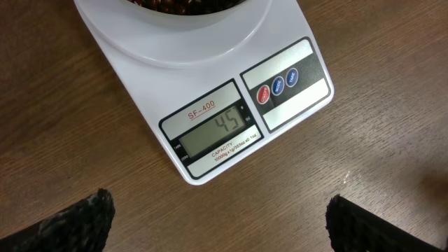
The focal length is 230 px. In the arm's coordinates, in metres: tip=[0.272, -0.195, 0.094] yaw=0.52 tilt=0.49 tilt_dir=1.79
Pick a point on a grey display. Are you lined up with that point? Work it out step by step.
Grey display: at (213, 131)
Going straight down, the gripper lands at: (206, 169)
Gap right in the image: about 0.005 m
Gap up in the image: about 0.031 m
Image right, in the arm's axes = (cos(yaw), sin(yaw)) = (cos(0.52), sin(0.52)) = (0.868, 0.497)
Image up, in the arm's axes = (-sin(yaw), cos(yaw)) = (-0.497, 0.868)
Move = gap right * image right + gap up * image up = 0.005 * (0.868, 0.497) + 0.031 * (-0.497, 0.868) = (-0.011, 0.029) m
New position = tip + move = (0.272, -0.195) + (-0.011, 0.029) = (0.261, -0.166) m
Distance to move = sqrt((-0.011)^2 + 0.029^2) = 0.031 m
Lined up (within 0.02 m)? 0.031 >= 0.02, so no
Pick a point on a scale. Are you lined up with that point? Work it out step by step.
Scale: at (151, 73)
Going straight down, the gripper lands at: (206, 169)
Gap right in the image: about -0.042 m
Gap up in the image: about 0.072 m
Image right, in the arm's axes = (cos(yaw), sin(yaw)) = (cos(0.52), sin(0.52)) = (0.868, 0.497)
Image up, in the arm's axes = (-sin(yaw), cos(yaw)) = (-0.497, 0.868)
Move = gap right * image right + gap up * image up = -0.042 * (0.868, 0.497) + 0.072 * (-0.497, 0.868) = (-0.072, 0.042) m
New position = tip + move = (0.272, -0.195) + (-0.072, 0.042) = (0.200, -0.153) m
Distance to move = sqrt((-0.072)^2 + 0.042^2) = 0.083 m
Lined up (within 0.02 m)? 0.083 >= 0.02, so no
